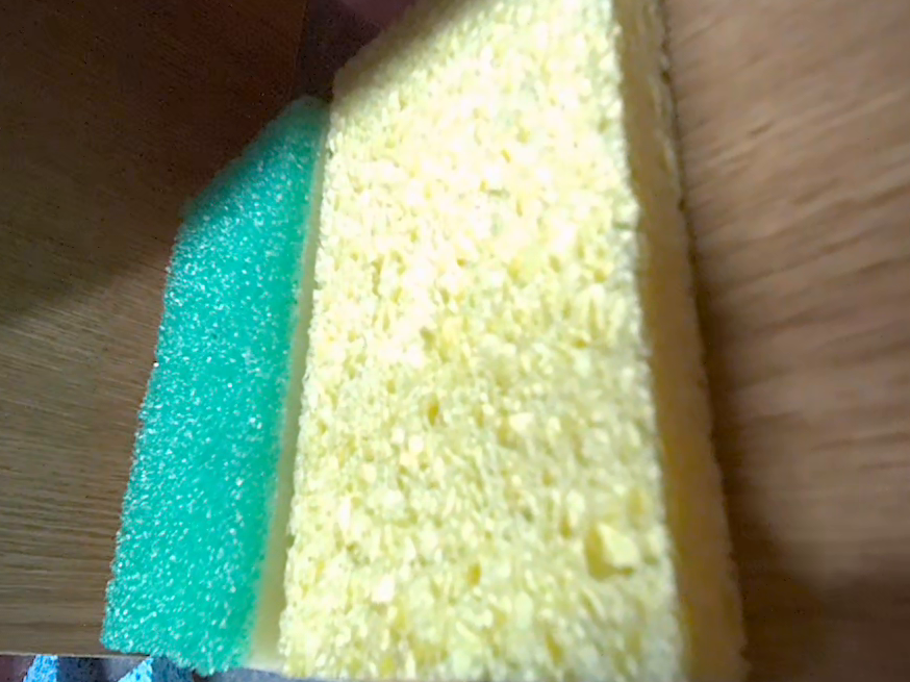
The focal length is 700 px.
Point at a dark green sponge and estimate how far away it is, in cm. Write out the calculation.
Location: (199, 566)
Edge pixels: (187, 664), (248, 148)
Size in pixels = √((248 − 187)² + (664 − 148)²) = 520 px
True size ≈ 11.3 cm
Distance = focal length × true size / size in pixels = 700 × 11.3 / 520 = 15.2 cm
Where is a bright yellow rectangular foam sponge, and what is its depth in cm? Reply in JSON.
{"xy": [510, 528], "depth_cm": 9.0}
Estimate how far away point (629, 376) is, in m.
0.08
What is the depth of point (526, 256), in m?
0.10
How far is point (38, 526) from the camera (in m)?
0.20
